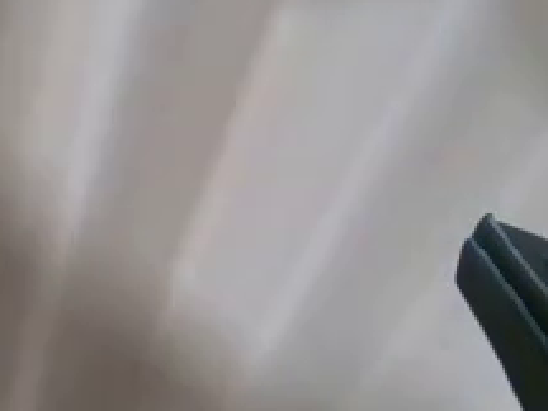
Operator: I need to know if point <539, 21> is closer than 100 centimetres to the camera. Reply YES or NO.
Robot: YES
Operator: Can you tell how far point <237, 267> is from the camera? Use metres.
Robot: The depth is 0.664 metres.
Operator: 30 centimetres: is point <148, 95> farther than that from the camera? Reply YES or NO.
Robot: YES
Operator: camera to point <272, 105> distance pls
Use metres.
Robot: The depth is 0.567 metres.
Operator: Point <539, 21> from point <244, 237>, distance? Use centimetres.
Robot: Close to 25.1 centimetres.
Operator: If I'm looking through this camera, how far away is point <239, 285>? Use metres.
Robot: About 0.676 metres from the camera.
